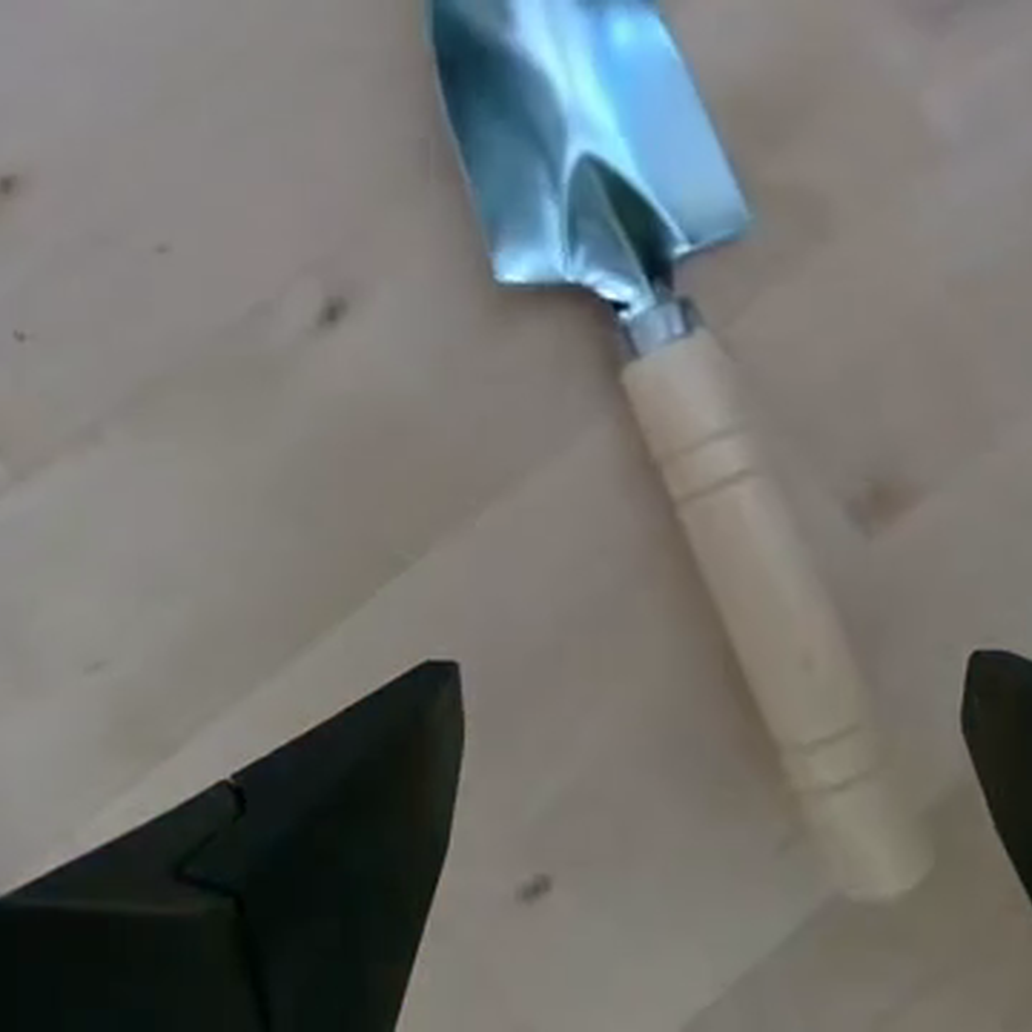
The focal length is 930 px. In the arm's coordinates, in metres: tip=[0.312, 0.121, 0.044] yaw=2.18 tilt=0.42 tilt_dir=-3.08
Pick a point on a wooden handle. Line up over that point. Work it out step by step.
Wooden handle: pixel (758, 563)
Going straight down, the gripper lands at: (617, 640)
Offset right in the picture: about 0.024 m
Offset up in the picture: about 0.014 m
Picture right, in the arm's axes = (cos(yaw), sin(yaw)) = (cos(2.18), sin(2.18)) = (-0.572, 0.820)
Picture up, in the arm's axes = (-sin(yaw), cos(yaw)) = (-0.820, -0.572)
Move = offset right * picture right + offset up * picture up = 0.024 * (-0.572, 0.820) + 0.014 * (-0.820, -0.572) = (-0.025, 0.012) m
Goal = tip + move = (0.312, 0.121) + (-0.025, 0.012) = (0.287, 0.133) m
Distance to move = sqrt((-0.025)^2 + 0.012^2) = 0.028 m
Lined up to begin with (within 0.02 m)? 0.028 >= 0.02, so no
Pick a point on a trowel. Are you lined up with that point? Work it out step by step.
Trowel: pixel (603, 187)
Going straight down, the gripper lands at: (617, 640)
Offset right in the picture: about -0.004 m
Offset up in the picture: about 0.072 m
Picture right, in the arm's axes = (cos(yaw), sin(yaw)) = (cos(2.18), sin(2.18)) = (-0.572, 0.820)
Picture up, in the arm's axes = (-sin(yaw), cos(yaw)) = (-0.820, -0.572)
Move = offset right * picture right + offset up * picture up = -0.004 * (-0.572, 0.820) + 0.072 * (-0.820, -0.572) = (-0.057, -0.044) m
Goal = tip + move = (0.312, 0.121) + (-0.057, -0.044) = (0.255, 0.077) m
Distance to move = sqrt((-0.057)^2 + (-0.044)^2) = 0.072 m
Lined up (within 0.02 m)? 0.072 >= 0.02, so no
